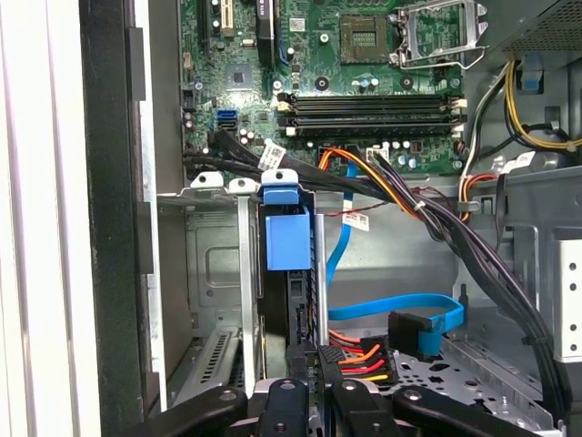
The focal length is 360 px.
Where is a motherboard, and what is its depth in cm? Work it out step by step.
Position in the image: (300, 75)
Endpoints: (182, 87), (461, 87)
Apparent span = 461 - 182 = 279 px
Actual span ~ 24.5 cm
Distance from the camera = focal length * actual span / apparent span = 360 * 24.5 / 279 = 31.6 cm
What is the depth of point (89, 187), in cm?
15.1
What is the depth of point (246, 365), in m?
0.177
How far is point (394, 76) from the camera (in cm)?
31.6
